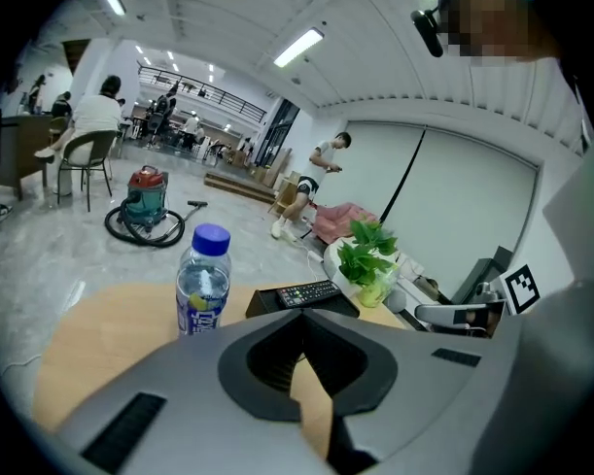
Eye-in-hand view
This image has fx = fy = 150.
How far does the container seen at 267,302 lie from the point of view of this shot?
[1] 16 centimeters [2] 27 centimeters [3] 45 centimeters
[2]
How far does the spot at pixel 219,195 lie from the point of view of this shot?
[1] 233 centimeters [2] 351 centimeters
[1]
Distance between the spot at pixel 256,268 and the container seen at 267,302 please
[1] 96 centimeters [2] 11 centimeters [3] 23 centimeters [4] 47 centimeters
[1]
